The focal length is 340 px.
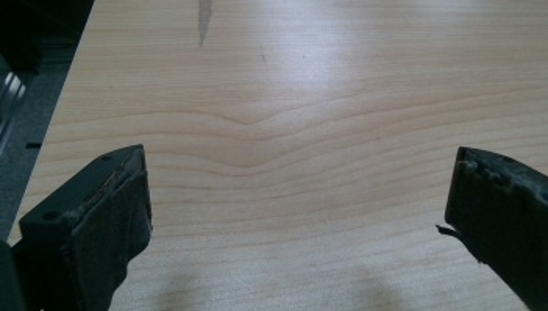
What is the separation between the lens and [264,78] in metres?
0.181

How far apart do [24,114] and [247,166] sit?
4.024ft

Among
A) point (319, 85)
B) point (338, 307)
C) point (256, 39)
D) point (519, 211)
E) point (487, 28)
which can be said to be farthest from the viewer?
point (487, 28)

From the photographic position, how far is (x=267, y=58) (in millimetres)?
192

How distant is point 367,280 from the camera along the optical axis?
116 millimetres

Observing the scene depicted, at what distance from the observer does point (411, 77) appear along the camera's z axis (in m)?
0.187

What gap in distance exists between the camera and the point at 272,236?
0.124m

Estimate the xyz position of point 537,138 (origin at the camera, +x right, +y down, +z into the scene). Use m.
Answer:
(0.124, -0.008, 0.162)

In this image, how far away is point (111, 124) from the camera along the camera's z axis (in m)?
0.155

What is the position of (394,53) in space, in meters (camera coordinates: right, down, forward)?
(0.070, -0.059, 0.200)

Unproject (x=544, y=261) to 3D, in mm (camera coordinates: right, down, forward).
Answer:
(53, 21, 68)

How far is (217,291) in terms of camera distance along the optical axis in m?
0.111

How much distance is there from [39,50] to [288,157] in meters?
1.400

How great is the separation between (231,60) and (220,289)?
0.412 ft

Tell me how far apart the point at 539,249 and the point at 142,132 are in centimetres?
14.4

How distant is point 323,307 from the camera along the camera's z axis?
0.109 meters

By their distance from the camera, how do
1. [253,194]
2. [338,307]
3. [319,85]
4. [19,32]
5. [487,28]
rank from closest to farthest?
[338,307]
[253,194]
[319,85]
[487,28]
[19,32]

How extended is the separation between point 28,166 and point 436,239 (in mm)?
1114

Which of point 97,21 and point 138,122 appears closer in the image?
point 138,122

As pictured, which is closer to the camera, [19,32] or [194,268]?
[194,268]

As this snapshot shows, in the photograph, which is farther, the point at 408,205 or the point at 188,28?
the point at 188,28

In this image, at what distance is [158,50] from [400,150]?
0.141 meters

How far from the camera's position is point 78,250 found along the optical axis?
62 millimetres
